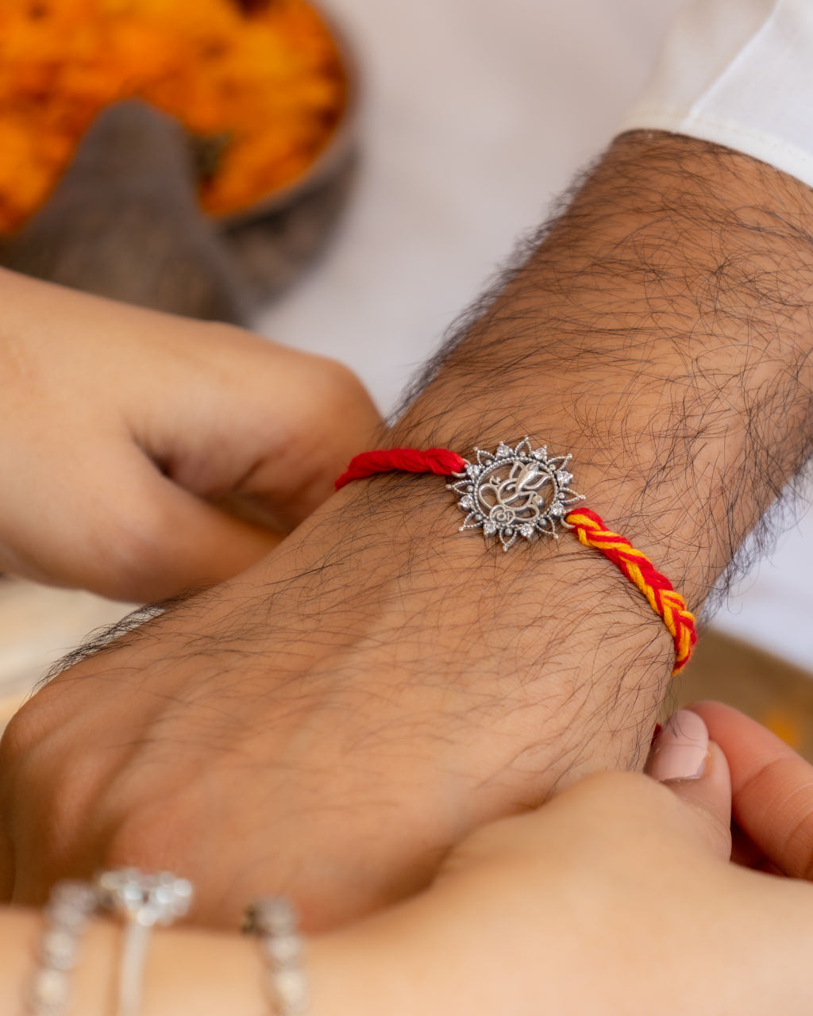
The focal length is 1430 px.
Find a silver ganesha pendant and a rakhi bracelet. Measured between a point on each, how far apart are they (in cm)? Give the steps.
Silver ganesha pendant: pixel (515, 493), depth: about 25.5 cm
Rakhi bracelet: pixel (533, 511), depth: about 25.7 cm
Difference in the image plane: about 0.5 cm
Depth difference = 25.7 - 25.5 = 0.2 cm
Total distance = sqrt(difference in the image plane^2 + depth difference^2) = sqrt(0.5^2 + 0.2^2) = 0.5 cm
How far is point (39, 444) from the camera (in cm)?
28.1
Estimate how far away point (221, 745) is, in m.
0.23
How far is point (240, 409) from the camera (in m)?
0.29
